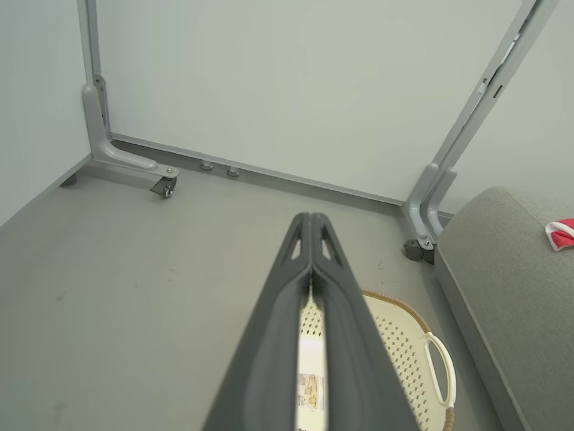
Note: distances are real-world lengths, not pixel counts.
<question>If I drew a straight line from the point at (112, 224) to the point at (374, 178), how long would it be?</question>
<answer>~73 centimeters</answer>
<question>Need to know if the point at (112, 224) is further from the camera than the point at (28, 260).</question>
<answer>yes</answer>
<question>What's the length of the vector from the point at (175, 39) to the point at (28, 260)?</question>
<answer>~57 centimeters</answer>
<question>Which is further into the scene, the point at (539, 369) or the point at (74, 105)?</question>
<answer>the point at (74, 105)</answer>
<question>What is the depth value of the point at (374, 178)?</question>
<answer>~91 centimeters</answer>
